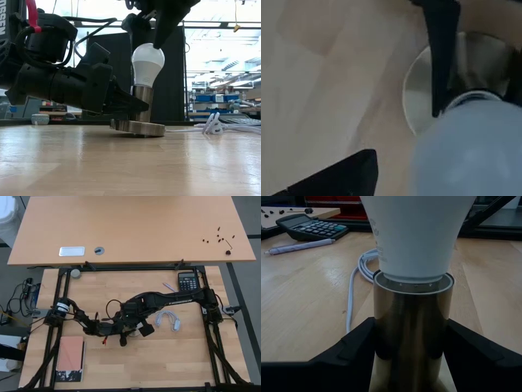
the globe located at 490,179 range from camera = 9.8 cm
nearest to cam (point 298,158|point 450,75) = point 450,75
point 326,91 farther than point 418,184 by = 15.0 cm
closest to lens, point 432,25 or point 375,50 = point 432,25
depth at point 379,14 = 24.9 cm
